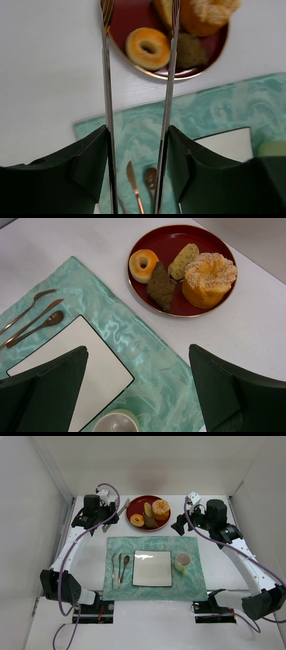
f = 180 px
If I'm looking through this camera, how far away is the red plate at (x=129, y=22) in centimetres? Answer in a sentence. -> The camera is separated from the red plate at (x=129, y=22) by 38.6 centimeters.
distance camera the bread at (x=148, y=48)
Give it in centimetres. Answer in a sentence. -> Measured from the camera, the bread at (x=148, y=48) is 36.6 centimeters away.
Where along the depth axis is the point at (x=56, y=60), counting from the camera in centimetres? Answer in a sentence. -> The point at (x=56, y=60) has a depth from the camera of 35.0 centimeters.
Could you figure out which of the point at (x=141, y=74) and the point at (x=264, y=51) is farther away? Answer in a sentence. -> Comparing how far the point at (x=141, y=74) and the point at (x=264, y=51) are from the camera, the farther is the point at (x=264, y=51).
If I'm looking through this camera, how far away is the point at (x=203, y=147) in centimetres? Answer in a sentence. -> In camera coordinates, the point at (x=203, y=147) has a depth of 9.3 centimeters.
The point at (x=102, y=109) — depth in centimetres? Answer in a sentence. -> The distance between the camera and the point at (x=102, y=109) comes out to 36.5 centimeters.
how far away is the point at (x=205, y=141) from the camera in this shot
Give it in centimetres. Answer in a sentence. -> Judging by eye, the point at (x=205, y=141) is 39.6 centimeters from the camera.
